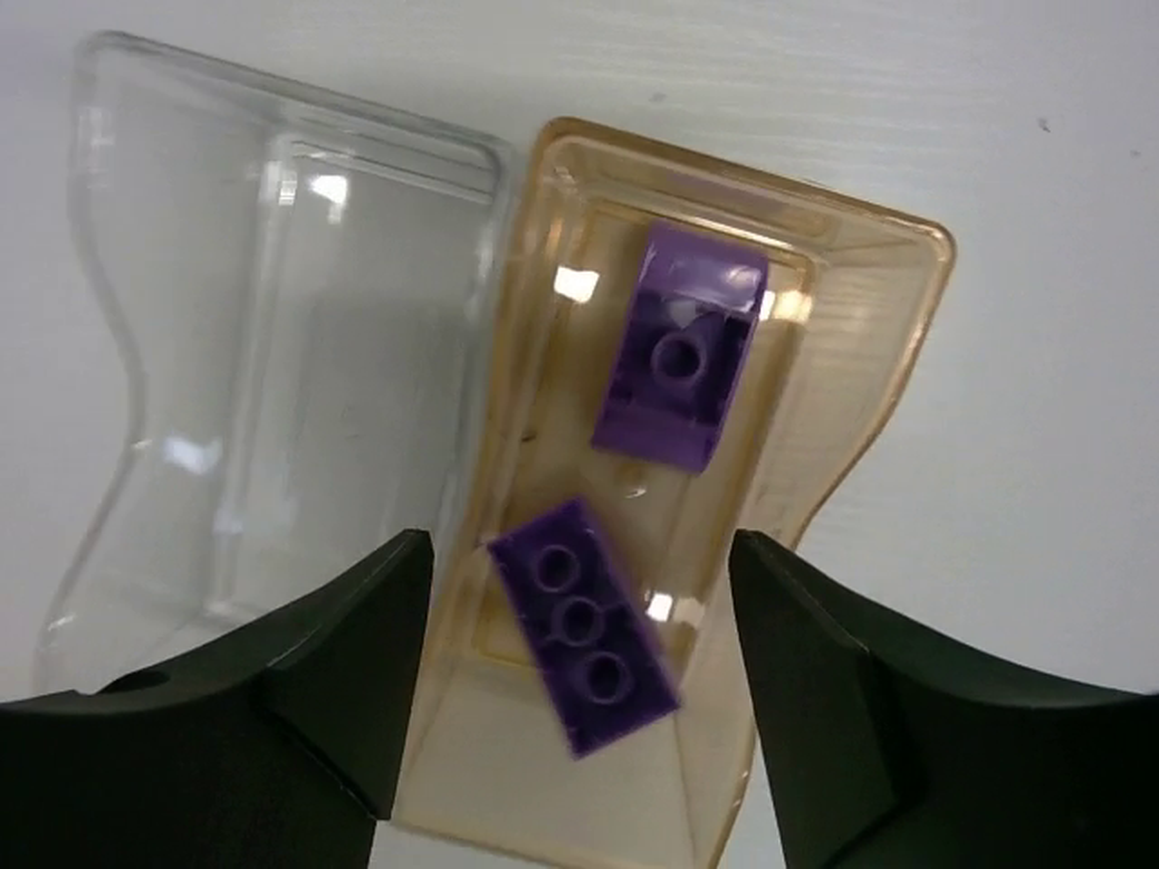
Question: Please tell me how long the purple lego at (593, 643) is. Give it in centimeters. Format: JSON
Answer: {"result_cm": 6.5}

Question: For a 1.3cm opening, is the purple lego at (593, 643) narrow enough? Format: JSON
Answer: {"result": false}

Question: please estimate depth for the purple lego at (593, 643)
Give it in centimeters. Format: JSON
Answer: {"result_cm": 19.1}

